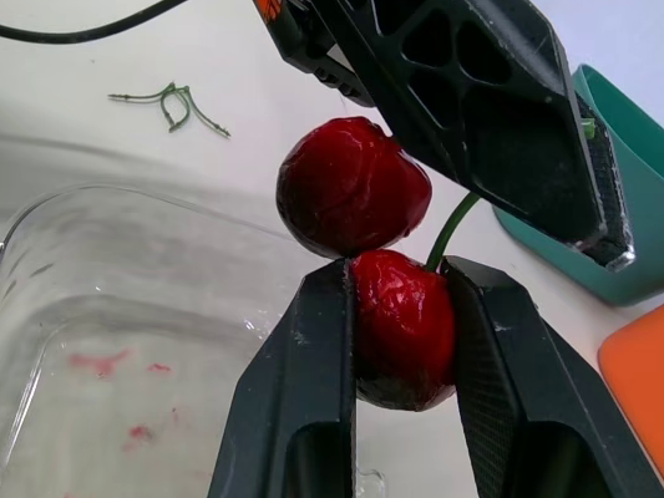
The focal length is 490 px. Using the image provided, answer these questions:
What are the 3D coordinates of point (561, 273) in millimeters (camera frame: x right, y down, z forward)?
(250, 27, 519)

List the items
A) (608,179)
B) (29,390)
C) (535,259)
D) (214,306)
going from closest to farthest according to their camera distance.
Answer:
(608,179) → (29,390) → (214,306) → (535,259)

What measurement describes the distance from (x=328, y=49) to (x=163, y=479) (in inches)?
7.66

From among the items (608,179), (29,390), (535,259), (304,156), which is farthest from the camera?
(535,259)

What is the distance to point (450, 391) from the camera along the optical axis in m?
0.084

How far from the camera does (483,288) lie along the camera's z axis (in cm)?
7.6

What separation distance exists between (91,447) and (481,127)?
0.211m

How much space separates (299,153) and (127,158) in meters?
0.236

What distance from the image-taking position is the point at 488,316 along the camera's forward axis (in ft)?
0.231

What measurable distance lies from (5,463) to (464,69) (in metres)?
0.218

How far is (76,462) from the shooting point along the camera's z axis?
20.5 centimetres

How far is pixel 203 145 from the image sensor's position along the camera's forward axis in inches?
13.16

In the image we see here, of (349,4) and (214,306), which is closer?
(349,4)

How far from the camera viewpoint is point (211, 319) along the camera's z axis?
270 mm

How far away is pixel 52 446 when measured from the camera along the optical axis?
0.204 m

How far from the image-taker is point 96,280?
9.73 inches

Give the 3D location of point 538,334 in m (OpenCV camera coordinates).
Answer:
(0.029, 0.012, 0.067)

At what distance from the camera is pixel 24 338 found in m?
0.218

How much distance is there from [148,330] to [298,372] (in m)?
0.207

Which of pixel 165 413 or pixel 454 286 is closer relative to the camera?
pixel 454 286

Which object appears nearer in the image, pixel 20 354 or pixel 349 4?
pixel 349 4

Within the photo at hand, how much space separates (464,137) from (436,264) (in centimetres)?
3.6

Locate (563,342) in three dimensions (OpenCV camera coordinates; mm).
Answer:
(32, 13, 66)
